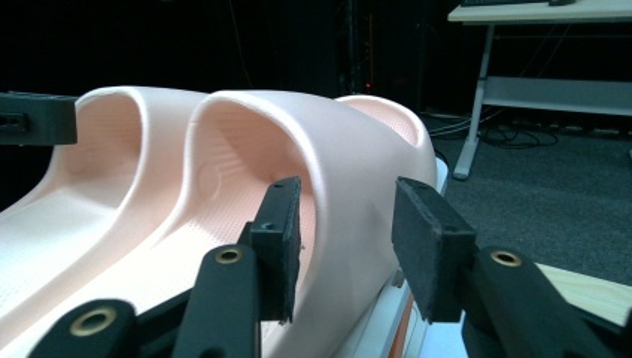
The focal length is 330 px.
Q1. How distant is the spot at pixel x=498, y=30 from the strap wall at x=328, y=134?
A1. 1.81 m

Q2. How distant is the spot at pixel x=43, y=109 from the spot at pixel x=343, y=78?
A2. 1.68 m

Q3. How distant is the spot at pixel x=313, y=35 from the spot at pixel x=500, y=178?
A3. 1.13 m

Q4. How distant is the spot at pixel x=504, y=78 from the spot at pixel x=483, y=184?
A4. 0.55 m

